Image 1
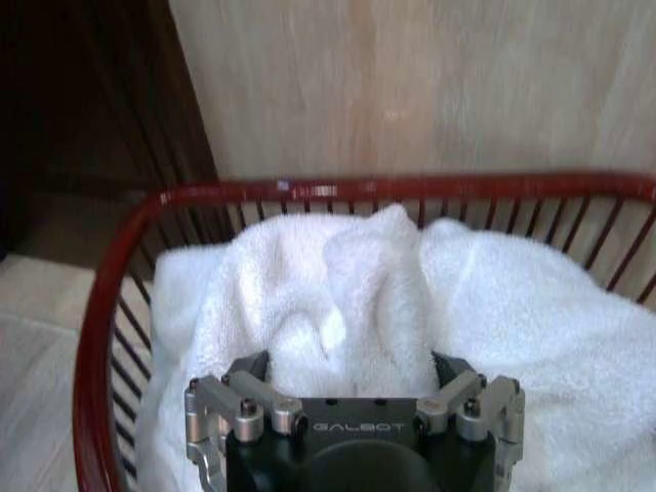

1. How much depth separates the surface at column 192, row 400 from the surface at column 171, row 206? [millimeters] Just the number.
125
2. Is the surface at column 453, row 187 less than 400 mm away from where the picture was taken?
yep
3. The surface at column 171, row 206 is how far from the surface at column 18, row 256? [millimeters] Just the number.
865
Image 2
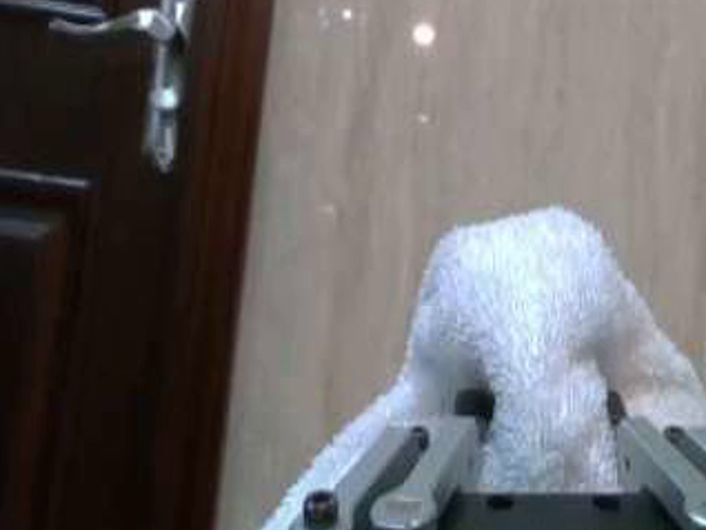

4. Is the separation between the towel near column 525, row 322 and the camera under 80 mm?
nope
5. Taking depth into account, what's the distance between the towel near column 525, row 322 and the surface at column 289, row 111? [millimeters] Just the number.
517
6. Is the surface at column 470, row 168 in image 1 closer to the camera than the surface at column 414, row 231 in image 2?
yep
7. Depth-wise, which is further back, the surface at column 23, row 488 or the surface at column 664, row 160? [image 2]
surface at column 23, row 488
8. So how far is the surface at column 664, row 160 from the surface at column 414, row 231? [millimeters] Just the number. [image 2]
246
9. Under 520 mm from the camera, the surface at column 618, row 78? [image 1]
yep
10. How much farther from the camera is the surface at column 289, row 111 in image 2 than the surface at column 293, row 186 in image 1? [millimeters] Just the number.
413
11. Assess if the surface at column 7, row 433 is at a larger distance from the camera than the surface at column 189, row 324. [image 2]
yep
